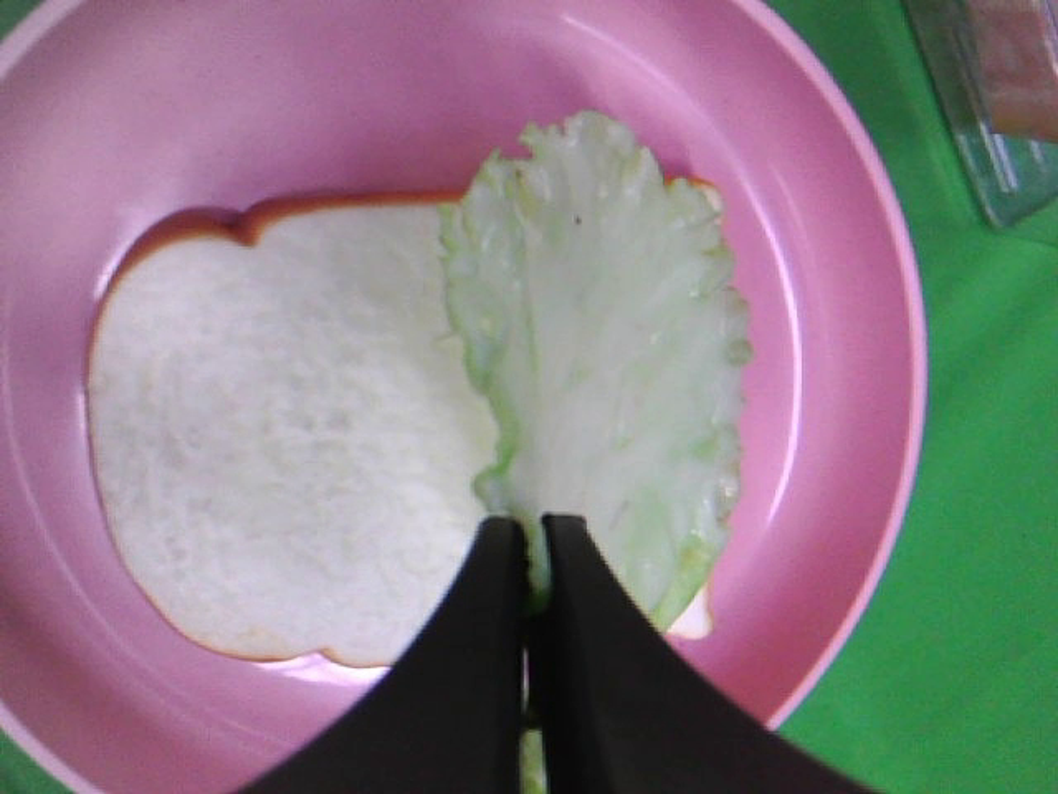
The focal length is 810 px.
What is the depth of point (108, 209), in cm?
15.9
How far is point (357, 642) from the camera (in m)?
0.177
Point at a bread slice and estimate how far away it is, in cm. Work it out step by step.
Pixel: (291, 429)
Edge pixels: (263, 207), (321, 651)
Apparent size = sqrt((321 - 263)^2 + (651 - 207)^2) = 448 px
Real size ≈ 9.4 cm
Depth = focal length * real size / apparent size = 810 * 9.4 / 448 = 17.0 cm
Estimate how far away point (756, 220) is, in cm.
18.9
